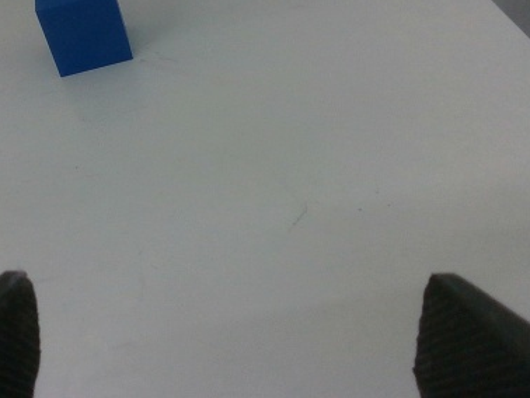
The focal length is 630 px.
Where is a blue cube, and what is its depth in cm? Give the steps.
Position in the image: (82, 18)
Endpoints: (42, 30), (119, 8)
Span in the image = sqrt((119 - 42)^2 + (30 - 8)^2) = 80 px
True span: about 5.2 cm
Depth = focal length * true span / span in the image = 630 * 5.2 / 80 = 41.0 cm
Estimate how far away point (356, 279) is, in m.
0.27
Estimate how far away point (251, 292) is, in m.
0.27
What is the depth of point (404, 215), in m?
0.29
